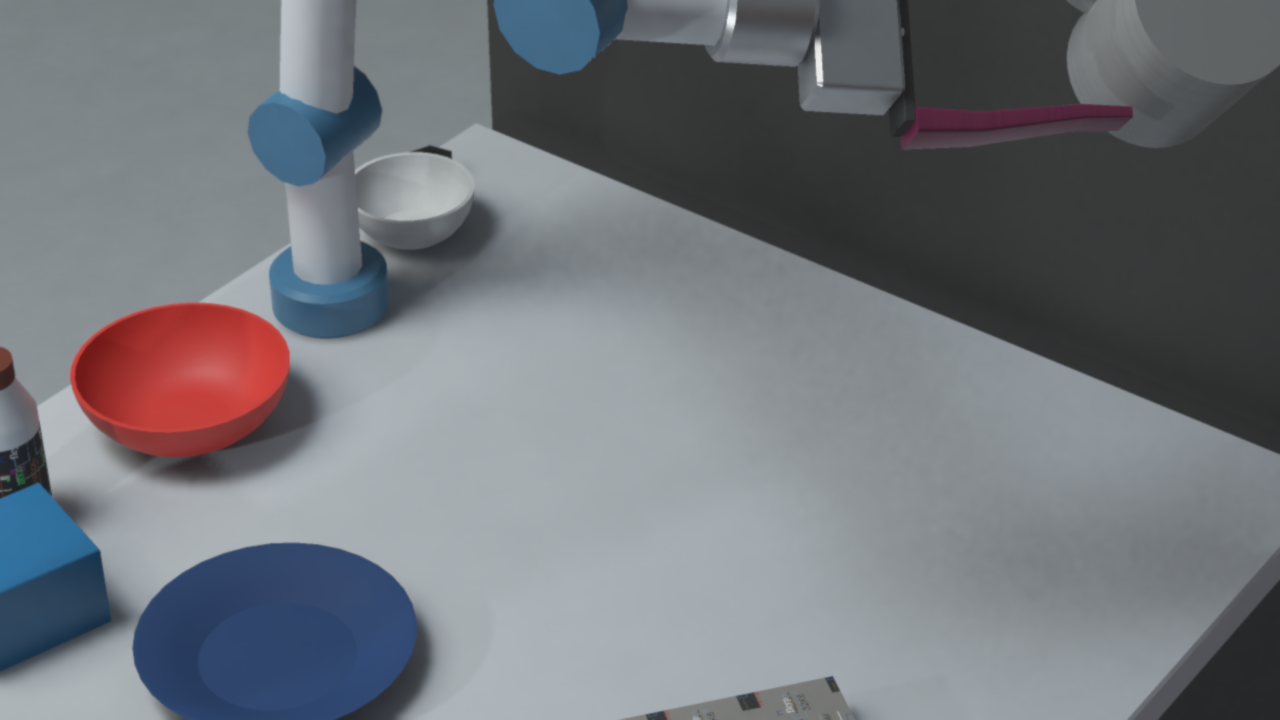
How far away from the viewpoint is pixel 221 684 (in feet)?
5.009

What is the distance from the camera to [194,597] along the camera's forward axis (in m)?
1.572

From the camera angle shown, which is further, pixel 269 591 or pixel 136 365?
pixel 136 365

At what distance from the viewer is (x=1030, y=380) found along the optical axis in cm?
176.2

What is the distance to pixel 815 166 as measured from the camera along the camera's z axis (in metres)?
1.872

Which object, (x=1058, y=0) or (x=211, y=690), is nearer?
(x=211, y=690)

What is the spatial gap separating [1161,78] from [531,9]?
324 millimetres

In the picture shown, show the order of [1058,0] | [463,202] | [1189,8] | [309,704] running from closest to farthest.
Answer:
1. [1189,8]
2. [309,704]
3. [1058,0]
4. [463,202]

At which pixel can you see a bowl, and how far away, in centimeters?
(412, 199), 192.1 centimeters

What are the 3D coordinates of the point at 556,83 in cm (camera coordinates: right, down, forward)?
(-6.1, -20.4, 199.4)

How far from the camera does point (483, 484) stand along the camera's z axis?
1.677 meters

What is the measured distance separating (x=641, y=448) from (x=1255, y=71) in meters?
0.499

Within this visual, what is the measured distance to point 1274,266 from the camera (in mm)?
1672

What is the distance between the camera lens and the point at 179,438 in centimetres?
165.1

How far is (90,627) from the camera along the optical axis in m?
1.567

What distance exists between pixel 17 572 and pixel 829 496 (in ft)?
1.606

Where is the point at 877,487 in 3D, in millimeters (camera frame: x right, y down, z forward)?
(147, 79, 1674)

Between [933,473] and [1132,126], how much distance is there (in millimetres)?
330
